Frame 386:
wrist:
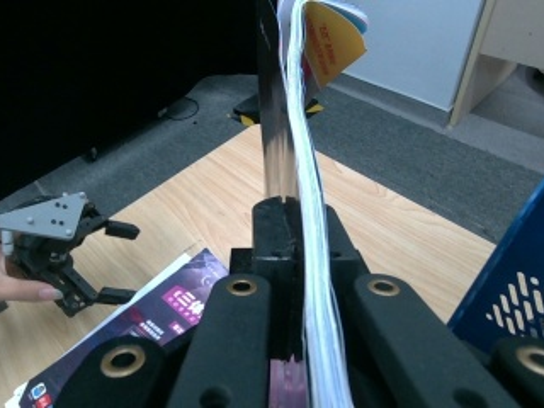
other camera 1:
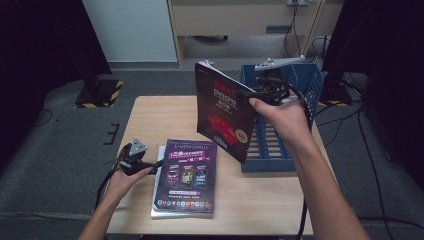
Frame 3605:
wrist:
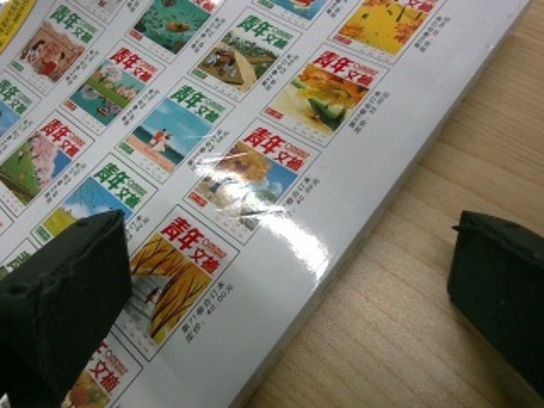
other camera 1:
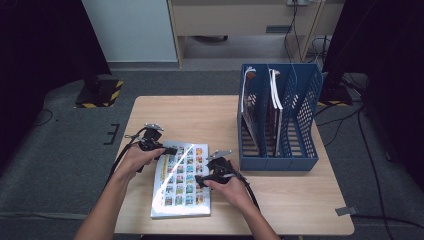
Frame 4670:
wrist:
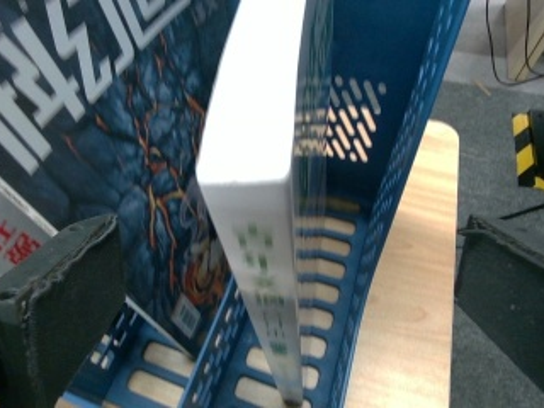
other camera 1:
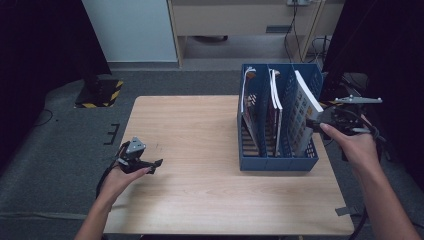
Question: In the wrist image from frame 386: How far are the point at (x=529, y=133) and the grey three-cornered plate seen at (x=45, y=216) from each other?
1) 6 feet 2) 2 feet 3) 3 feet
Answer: 1)

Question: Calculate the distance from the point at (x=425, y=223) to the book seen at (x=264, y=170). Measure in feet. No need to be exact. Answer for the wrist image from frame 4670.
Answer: 1 foot

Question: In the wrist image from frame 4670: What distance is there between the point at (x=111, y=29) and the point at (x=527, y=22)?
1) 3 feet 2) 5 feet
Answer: 2)

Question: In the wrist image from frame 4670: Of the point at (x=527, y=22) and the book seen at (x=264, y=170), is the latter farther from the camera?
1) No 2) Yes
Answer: 1)

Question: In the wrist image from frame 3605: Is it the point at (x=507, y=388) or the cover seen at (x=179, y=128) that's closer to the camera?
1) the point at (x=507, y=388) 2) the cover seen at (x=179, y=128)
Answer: 1)

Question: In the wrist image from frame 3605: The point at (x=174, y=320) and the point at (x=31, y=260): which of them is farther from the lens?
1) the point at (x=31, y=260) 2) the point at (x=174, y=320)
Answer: 2)

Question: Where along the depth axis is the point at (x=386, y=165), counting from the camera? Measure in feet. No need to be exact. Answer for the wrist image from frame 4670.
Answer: 1 foot

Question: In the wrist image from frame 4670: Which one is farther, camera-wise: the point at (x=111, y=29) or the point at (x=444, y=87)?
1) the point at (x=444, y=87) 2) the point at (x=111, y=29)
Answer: 1)

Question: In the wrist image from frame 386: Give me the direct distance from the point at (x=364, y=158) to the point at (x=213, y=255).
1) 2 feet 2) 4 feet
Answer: 2)

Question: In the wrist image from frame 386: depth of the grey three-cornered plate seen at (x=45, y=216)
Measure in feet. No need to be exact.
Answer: 1 foot

